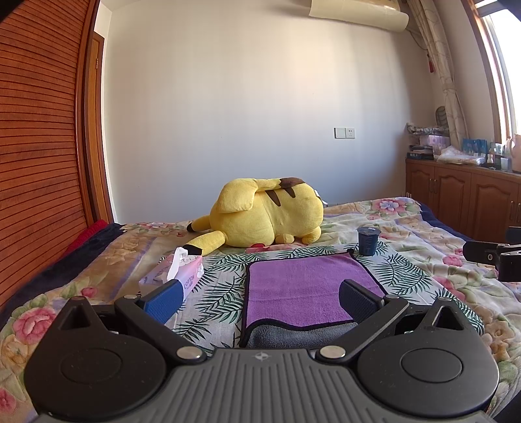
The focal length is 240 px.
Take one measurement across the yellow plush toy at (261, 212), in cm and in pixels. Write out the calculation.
True size ~ 47.9 cm
Edges: (196, 219), (323, 206)
Apparent size = sqrt((323 - 196)**2 + (219 - 206)**2) = 128 px
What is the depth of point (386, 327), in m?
0.070
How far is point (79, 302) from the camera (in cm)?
7.5
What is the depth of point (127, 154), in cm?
165.7
